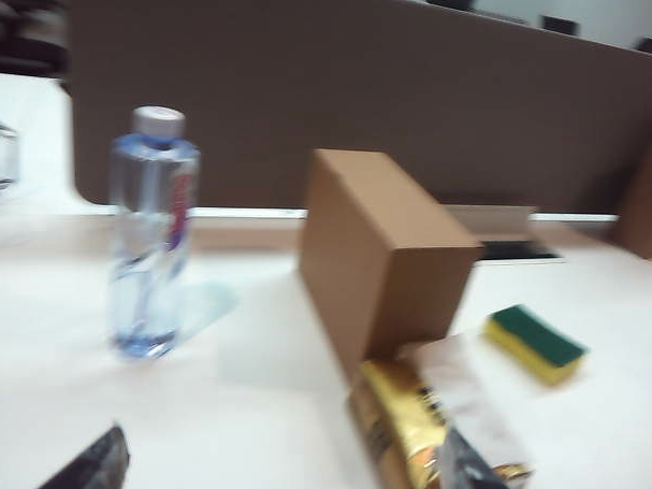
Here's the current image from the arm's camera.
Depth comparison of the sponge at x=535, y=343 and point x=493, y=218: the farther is point x=493, y=218.
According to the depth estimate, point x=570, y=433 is 499 millimeters from the camera.
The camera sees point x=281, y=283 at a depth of 636 millimeters.
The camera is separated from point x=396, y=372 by 437 millimeters.
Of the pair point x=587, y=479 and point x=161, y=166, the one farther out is point x=587, y=479.
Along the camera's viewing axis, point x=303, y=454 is 415 millimeters out.
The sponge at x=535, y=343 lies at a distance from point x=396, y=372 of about 233 millimeters.
